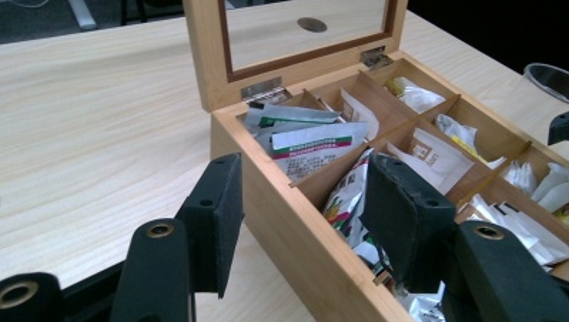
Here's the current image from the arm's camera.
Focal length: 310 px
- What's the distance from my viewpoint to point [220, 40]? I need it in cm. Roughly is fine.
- 20 centimetres.
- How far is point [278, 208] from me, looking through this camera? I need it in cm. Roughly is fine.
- 19 centimetres.
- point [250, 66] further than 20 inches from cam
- No.
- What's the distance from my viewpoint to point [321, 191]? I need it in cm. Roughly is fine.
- 22 centimetres.
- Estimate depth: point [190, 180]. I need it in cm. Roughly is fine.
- 26 centimetres.
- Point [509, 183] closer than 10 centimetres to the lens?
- No.
